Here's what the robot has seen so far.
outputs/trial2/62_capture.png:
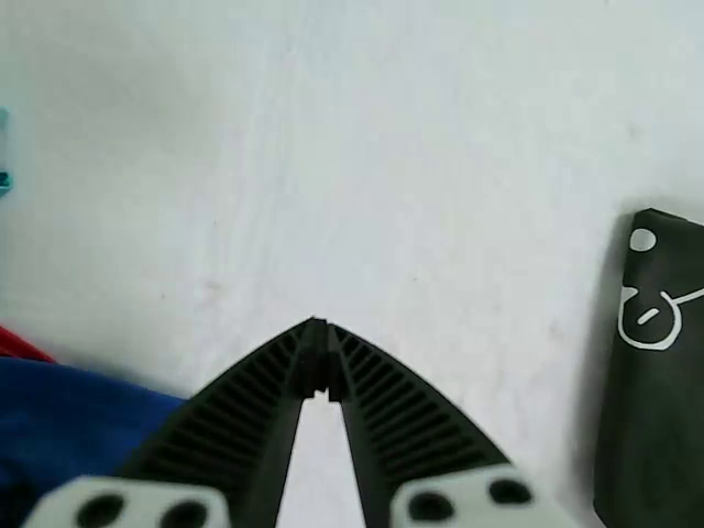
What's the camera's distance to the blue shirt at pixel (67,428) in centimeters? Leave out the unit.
21.8
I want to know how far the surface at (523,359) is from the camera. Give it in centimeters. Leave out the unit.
22.9
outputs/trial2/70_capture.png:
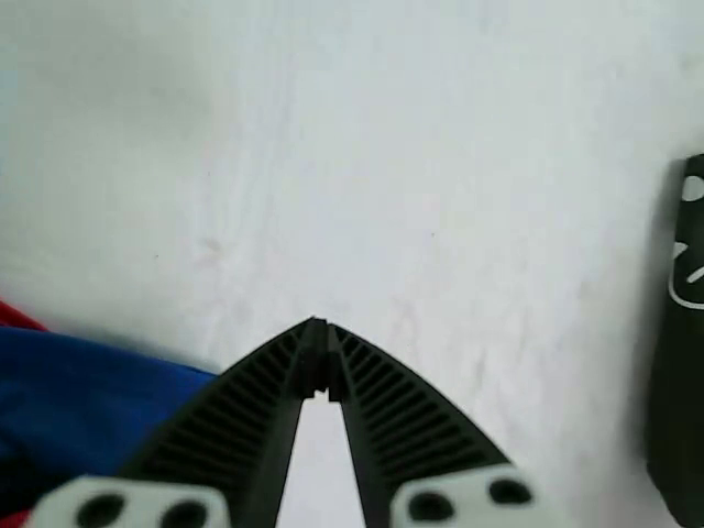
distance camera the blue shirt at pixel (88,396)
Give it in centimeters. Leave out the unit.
20.7
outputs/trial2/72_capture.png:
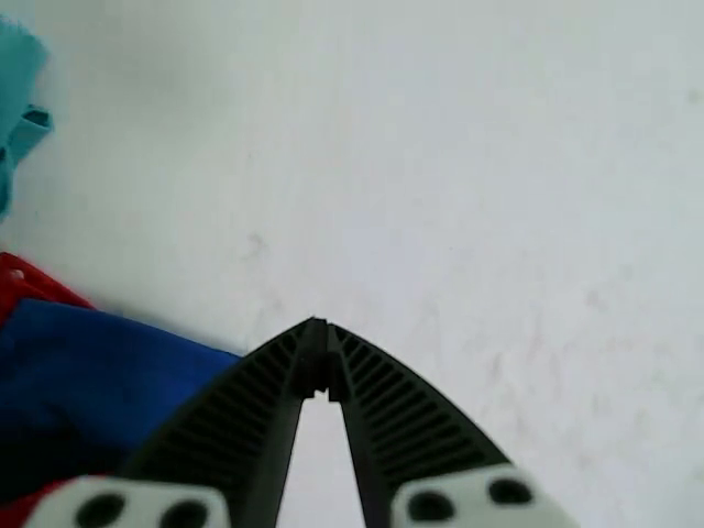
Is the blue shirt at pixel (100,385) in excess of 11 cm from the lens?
yes
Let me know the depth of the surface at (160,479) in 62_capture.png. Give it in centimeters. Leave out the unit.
8.1
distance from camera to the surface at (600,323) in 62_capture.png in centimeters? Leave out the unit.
22.8
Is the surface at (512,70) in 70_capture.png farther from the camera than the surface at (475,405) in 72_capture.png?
no
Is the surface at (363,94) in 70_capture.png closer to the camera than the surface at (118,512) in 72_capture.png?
no
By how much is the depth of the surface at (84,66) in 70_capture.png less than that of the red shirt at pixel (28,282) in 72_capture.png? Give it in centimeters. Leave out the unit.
3.1
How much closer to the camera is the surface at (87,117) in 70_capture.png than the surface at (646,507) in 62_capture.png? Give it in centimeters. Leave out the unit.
3.6
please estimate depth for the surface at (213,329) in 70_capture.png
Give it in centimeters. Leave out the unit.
21.1
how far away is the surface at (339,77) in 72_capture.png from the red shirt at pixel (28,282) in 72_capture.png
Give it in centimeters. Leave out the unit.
15.9
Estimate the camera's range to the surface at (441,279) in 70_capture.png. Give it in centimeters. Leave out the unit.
20.7
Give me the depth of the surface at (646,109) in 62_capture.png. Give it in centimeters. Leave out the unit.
21.3
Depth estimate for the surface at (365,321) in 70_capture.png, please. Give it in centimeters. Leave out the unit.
21.1
